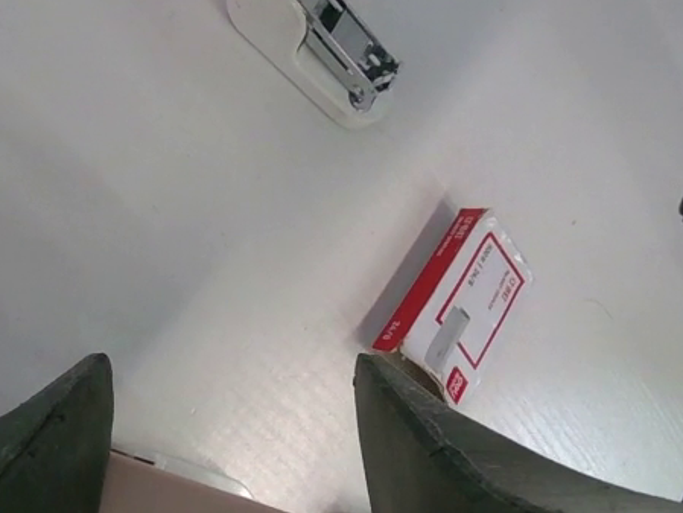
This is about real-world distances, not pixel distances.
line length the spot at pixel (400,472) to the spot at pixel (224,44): 15 cm
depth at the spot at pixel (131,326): 17 cm
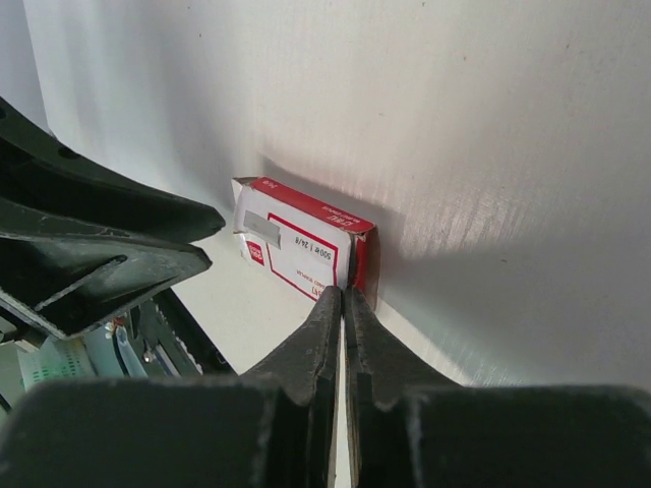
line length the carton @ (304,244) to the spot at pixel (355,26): 7 cm
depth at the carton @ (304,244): 16 cm
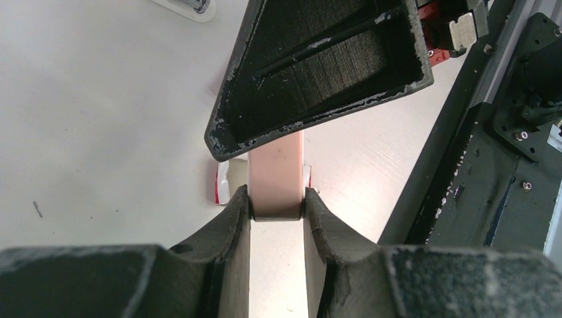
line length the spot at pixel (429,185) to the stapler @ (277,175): 22 cm
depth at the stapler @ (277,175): 12 cm
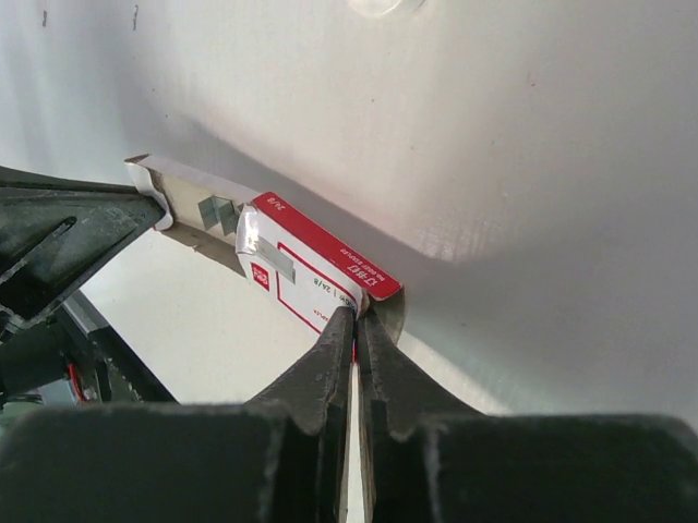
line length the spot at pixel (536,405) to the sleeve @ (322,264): 7 cm
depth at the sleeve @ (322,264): 15 cm
